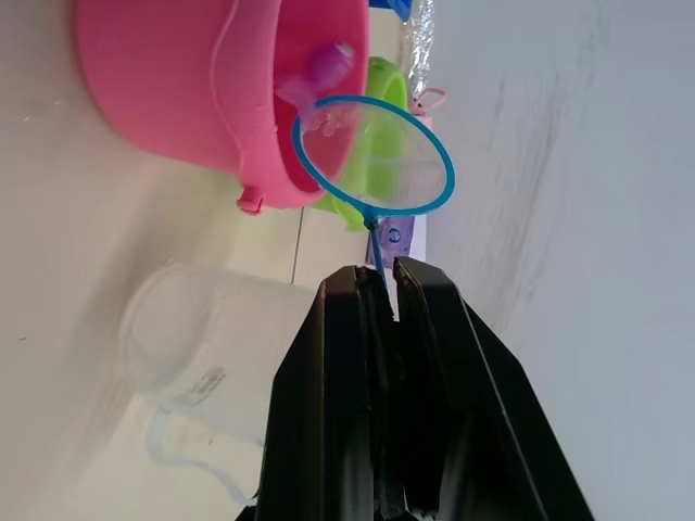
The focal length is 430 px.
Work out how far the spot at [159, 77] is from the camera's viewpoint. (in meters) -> 0.141 m
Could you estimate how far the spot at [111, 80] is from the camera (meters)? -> 0.149 m
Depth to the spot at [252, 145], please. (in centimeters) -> 15.1 cm
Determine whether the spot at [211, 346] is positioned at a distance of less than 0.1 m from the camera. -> No
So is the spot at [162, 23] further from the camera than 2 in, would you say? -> Yes
